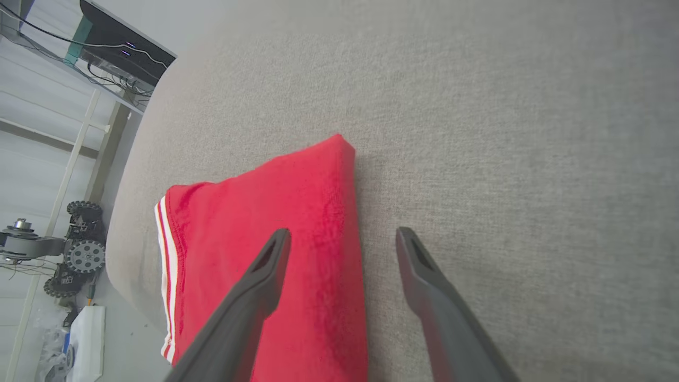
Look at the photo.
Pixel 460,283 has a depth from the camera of 4.9 in.
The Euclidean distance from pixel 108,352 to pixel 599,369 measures 67.8 in.
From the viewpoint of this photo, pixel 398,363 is 5.1 in away.
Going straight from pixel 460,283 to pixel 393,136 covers 3.5 in.
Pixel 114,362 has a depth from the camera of 44.1 in.
